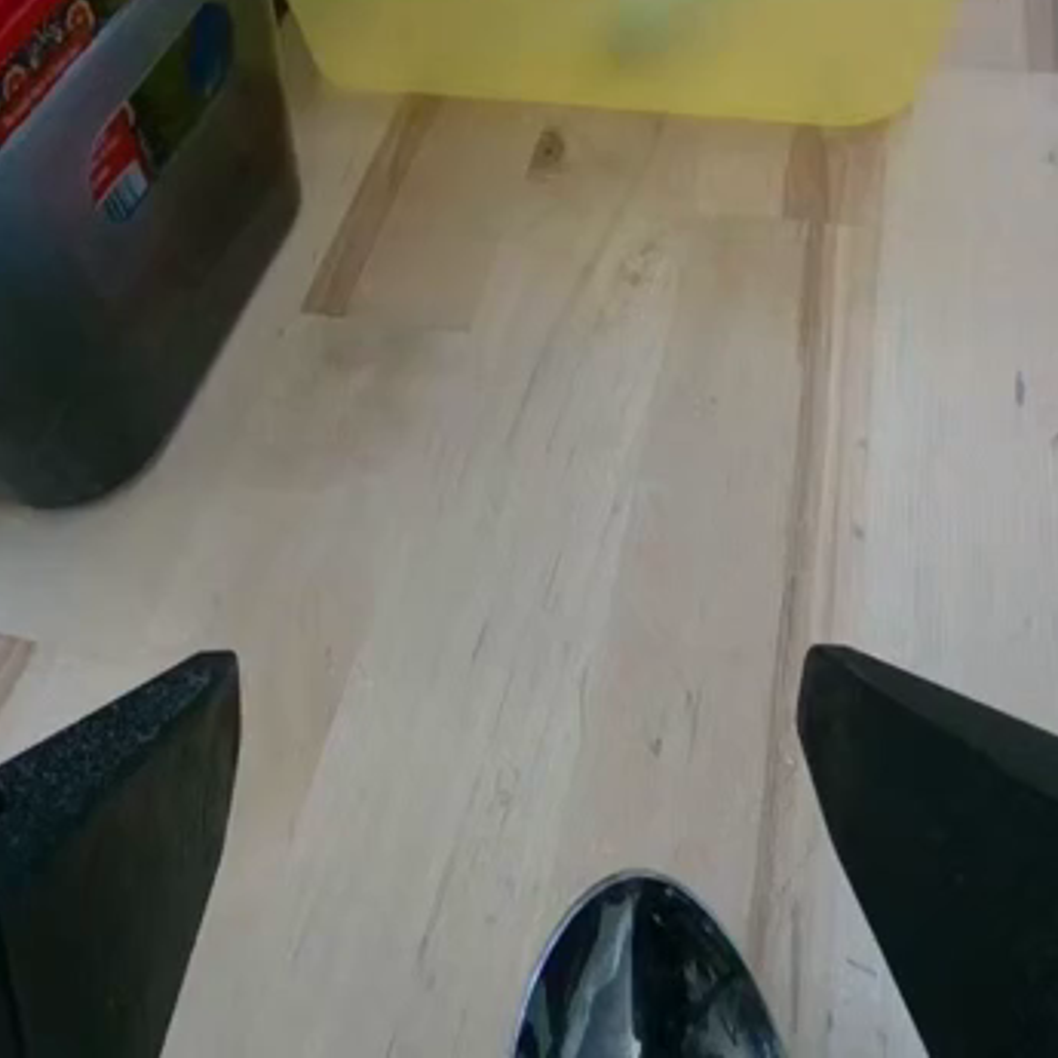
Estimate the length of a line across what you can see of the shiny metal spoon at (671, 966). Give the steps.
True size ≈ 2.7 cm
Opposite edges: (538, 966), (746, 966)
Size in the image = 746 − 538 = 208 px
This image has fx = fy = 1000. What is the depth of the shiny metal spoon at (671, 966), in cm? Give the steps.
Distance from the camera = focal length × true size ÷ size in the image = 1000 × 2.7 ÷ 208 = 13.0 cm
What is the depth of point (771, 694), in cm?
17.1
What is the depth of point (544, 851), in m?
0.16
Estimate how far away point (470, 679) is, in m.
0.18
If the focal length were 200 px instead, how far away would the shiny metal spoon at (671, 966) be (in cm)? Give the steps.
Distance from the camera = focal length × true size ÷ size in the image = 200 × 2.7 ÷ 208 = 2.6 cm
